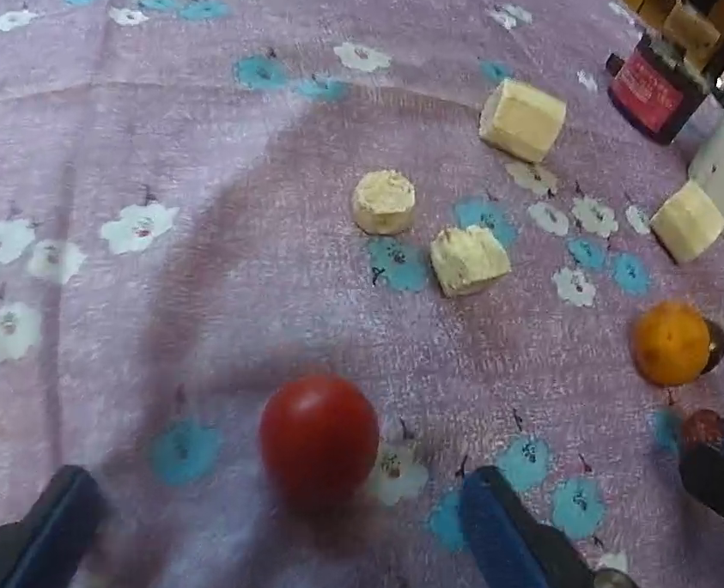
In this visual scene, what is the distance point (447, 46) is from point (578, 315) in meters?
0.175

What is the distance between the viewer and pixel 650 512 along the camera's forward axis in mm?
160

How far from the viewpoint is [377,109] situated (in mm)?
221

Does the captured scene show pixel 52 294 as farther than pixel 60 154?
No

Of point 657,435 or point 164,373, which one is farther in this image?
point 657,435

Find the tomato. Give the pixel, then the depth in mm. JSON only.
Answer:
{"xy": [319, 441], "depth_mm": 117}

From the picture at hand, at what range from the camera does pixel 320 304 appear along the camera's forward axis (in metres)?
0.162

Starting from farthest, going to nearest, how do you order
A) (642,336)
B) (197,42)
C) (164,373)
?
(197,42), (642,336), (164,373)

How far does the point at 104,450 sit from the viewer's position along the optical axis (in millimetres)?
119

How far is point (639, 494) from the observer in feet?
0.534

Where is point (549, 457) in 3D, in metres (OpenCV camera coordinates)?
(0.062, 0.051, 0.159)

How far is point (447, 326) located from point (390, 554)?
0.249 ft

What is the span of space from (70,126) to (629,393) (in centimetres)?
23.7

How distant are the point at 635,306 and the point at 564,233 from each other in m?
0.045

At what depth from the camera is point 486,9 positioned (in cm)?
33.5

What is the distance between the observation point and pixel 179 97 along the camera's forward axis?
194mm

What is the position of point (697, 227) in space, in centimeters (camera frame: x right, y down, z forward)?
(16.6, -3.5, 22.0)

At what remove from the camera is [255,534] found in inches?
4.75
